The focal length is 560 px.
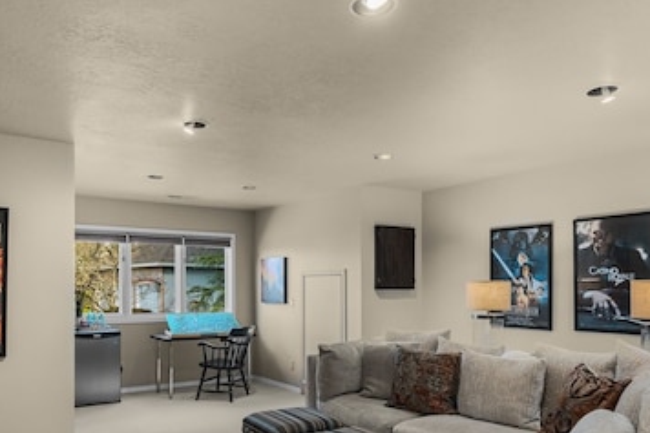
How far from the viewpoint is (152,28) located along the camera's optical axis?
2587mm

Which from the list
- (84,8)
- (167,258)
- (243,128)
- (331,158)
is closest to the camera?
(84,8)

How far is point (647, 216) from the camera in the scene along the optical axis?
4.65 m

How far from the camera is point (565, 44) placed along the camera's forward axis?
278 cm

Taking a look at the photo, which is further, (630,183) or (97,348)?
(97,348)

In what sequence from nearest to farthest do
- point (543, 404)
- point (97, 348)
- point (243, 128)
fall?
1. point (543, 404)
2. point (243, 128)
3. point (97, 348)

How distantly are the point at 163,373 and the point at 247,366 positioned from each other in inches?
45.1

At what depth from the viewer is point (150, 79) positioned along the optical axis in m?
3.18

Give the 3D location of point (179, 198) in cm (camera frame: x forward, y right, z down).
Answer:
(723, -187, -21)

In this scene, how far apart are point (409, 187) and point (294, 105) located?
10.2ft

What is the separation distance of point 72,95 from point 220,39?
4.06 ft

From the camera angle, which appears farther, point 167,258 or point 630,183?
point 167,258

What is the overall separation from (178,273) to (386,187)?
324 cm

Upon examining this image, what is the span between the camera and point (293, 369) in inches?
287

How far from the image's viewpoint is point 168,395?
22.4 feet

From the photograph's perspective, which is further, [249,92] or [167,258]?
[167,258]

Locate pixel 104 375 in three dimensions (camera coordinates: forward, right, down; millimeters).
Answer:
(6414, -2614, 1890)

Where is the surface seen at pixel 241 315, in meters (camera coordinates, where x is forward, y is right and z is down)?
(8.14, -1.23, 1.47)

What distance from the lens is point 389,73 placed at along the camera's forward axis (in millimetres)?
3149

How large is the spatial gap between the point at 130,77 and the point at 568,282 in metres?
4.11

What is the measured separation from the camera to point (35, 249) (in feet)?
13.9

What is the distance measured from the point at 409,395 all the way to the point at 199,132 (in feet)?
8.00

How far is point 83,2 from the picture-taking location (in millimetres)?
2356
